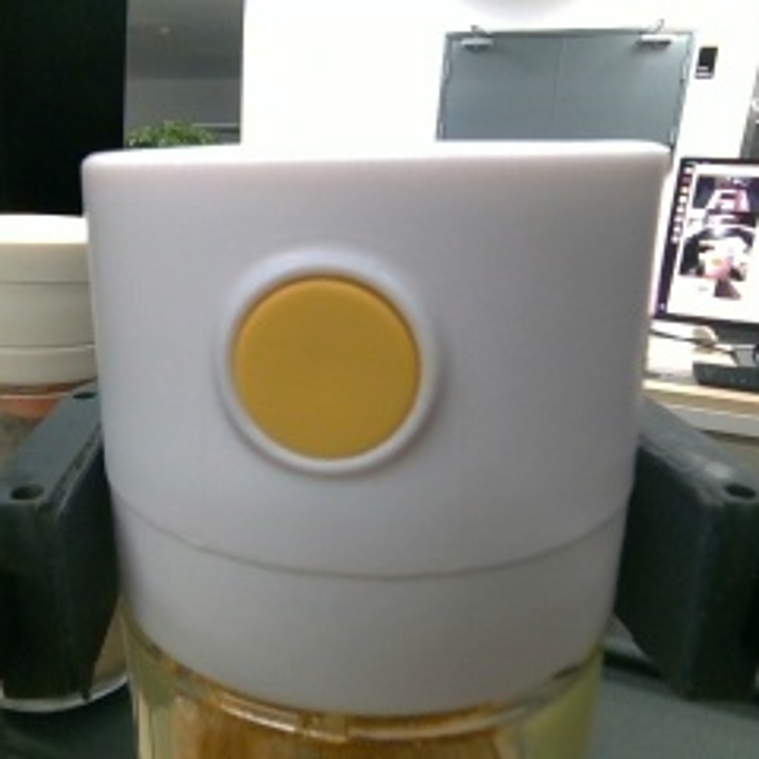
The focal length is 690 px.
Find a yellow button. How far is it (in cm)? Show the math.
Position in the image: (327, 365)
Opposite edges: (232, 368), (419, 368)
Span in the image = 419 - 232 = 187 px
Physical span ≈ 1.7 cm
Distance from the camera = focal length × physical span / span in the image = 690 × 1.7 / 187 = 6.3 cm
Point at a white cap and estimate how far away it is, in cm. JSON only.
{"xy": [1, 260], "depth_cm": 19.6}
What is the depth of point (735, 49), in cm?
289.4
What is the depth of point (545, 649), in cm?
7.4
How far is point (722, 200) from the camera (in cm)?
147.6
